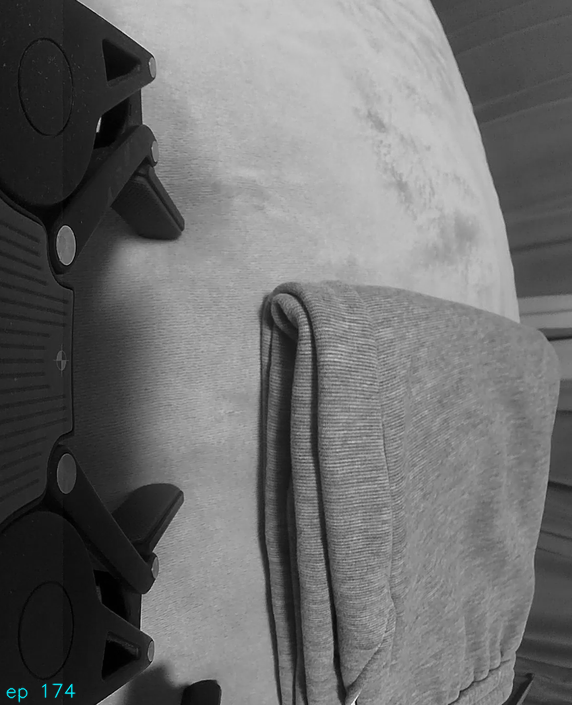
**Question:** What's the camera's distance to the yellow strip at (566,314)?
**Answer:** 883mm

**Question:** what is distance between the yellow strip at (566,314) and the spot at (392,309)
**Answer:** 1028mm

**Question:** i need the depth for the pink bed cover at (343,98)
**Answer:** 213mm

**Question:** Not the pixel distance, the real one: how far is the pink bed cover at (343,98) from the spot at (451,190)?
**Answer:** 130mm

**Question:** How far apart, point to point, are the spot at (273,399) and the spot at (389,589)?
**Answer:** 99mm

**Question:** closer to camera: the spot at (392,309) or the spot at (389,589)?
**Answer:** the spot at (389,589)

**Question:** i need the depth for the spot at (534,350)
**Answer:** 263mm

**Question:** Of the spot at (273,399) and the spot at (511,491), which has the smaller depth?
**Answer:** the spot at (273,399)

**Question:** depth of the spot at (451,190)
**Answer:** 289mm

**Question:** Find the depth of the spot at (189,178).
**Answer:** 151mm

